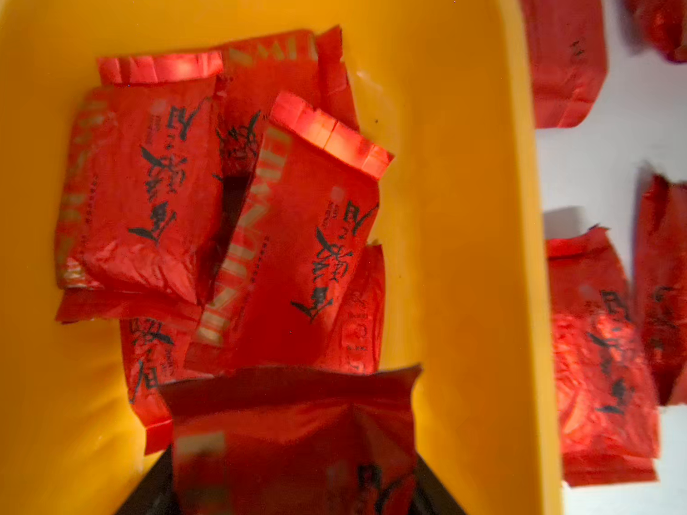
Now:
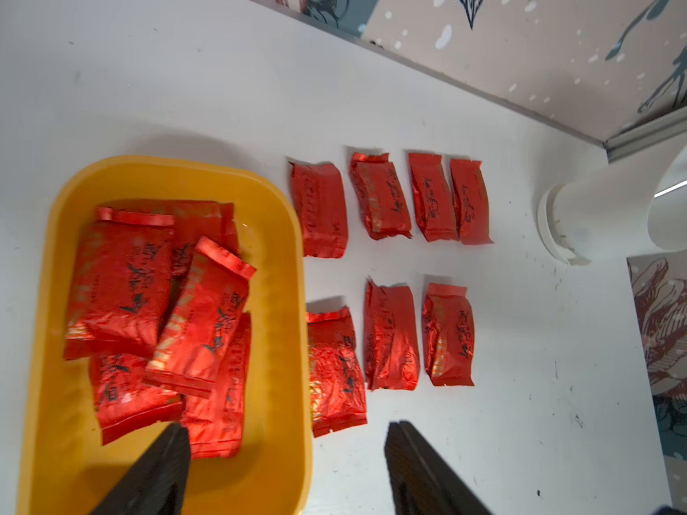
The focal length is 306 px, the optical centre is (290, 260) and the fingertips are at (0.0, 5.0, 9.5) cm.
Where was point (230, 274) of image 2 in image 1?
[339, 166]
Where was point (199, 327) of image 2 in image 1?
[281, 270]
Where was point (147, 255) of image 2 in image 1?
[174, 129]
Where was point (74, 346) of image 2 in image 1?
[73, 300]
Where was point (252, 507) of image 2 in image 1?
out of view
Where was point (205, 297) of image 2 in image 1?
[291, 212]
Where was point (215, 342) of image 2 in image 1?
[315, 298]
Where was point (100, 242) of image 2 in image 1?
[100, 116]
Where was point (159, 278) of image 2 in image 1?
[198, 173]
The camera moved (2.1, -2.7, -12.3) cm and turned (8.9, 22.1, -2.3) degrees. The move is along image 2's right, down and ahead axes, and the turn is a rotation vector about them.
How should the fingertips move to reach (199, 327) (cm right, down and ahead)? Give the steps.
Match in image 1: (281, 270)
Lens distortion: small
Corrected for the turn = (281, 270) rotated by (-8.9, -22.1, 2.3) degrees = (152, 319)
Shift in x = 152 - 199 = -47 px
Pixels from centre = 152 - 290 = -138 px
Depth = (focal length · move right - pixels from centre · move ahead) / shift = (306 · 2.1 - (-138) · (-12.3)) / (-47) = (642.6 - 1697.4) / (-47) = -1054.8 / (-47) = 22.4 cm
Right of the camera ≈ -6.6 cm
Down from the camera ≈ 4.7 cm
Offset = (right, down, depth) - fingertips = (-6.6, 4.7, 22.4) - (0.0, 5.0, 9.5) = (-6.6, -0.3, 12.9) cm
Between the fingers? no
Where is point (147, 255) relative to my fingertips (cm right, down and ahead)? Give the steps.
Match in image 1: (174, 129)
Lens distortion: small
Corrected for the turn = (174, 129) rotated by (-8.9, -22.1, 2.3) degrees = (27, 149)
Shift in x = 27 - 147 = -120 px
Pixels from centre = 27 - 290 = -263 px
Depth = (focal length · move right - pixels from centre · move ahead) / shift = (306 · 2.1 - (-263) · (-12.3)) / (-120) = (642.6 - 3234.9) / (-120) = -2592.3 / (-120) = 21.6 cm
Right of the camera = (x - centre x) · depth / focal length = (147 - 290) · 21.6 / 306 = -10.1 cm
Down from the camera = (y - centre y) · depth / focal length = (255 - 260) · 21.6 / 306 = -0.4 cm
Offset = (right, down, depth) - fingertips = (-10.1, -0.4, 21.6) - (0.0, 5.0, 9.5) = (-10.1, -5.4, 12.1) cm
Between the fingers? no
